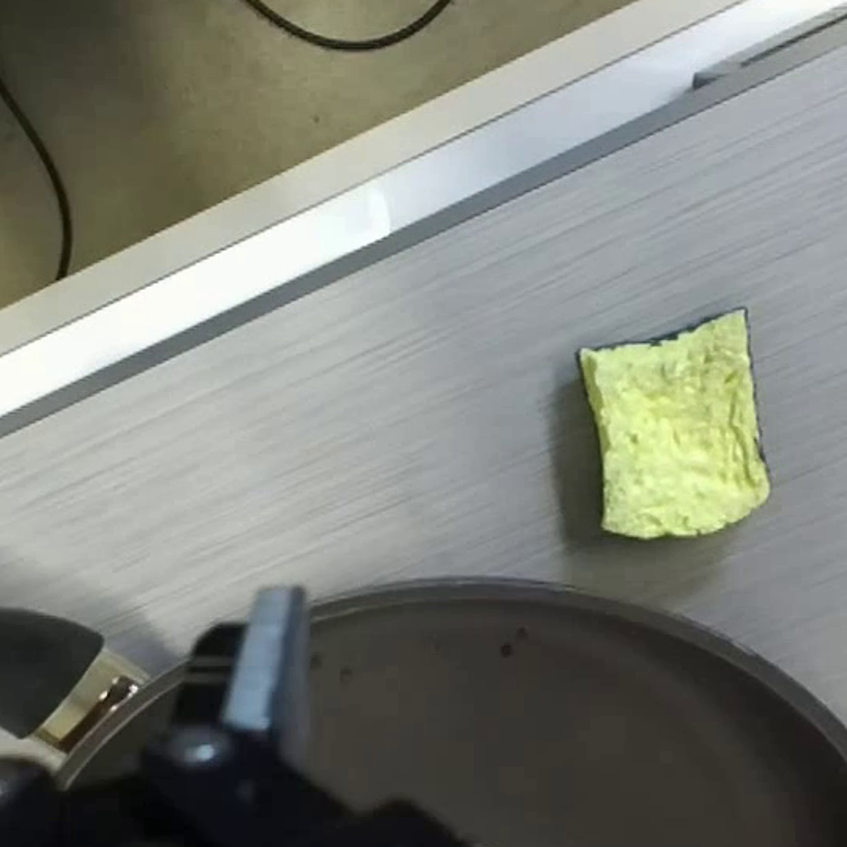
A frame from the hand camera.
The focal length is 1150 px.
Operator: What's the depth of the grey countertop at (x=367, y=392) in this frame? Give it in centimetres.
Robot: The depth is 37.1 cm.
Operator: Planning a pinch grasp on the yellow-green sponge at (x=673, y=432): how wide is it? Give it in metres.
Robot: I'd estimate 0.050 m.
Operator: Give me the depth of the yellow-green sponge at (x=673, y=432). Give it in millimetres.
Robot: Somewhere near 364 mm.
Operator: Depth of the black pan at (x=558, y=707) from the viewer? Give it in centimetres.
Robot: Roughly 41.2 cm.
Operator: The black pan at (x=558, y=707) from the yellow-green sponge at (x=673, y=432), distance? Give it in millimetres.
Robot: ~111 mm
